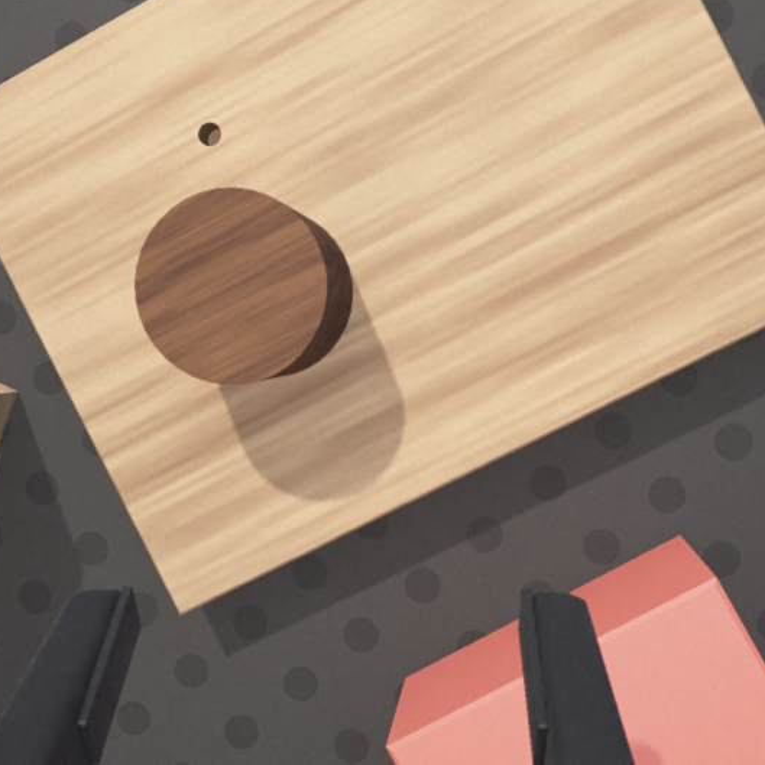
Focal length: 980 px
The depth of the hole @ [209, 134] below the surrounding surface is 0.006m.
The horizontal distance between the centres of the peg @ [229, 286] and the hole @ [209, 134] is 0.029m.
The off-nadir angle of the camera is 8 deg.
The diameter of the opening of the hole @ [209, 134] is 0.004m.
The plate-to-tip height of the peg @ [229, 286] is 0.025m.
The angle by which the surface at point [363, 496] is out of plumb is 90 deg.
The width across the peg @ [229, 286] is 0.029m.
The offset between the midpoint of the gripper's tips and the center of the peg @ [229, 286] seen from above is 0.044m.
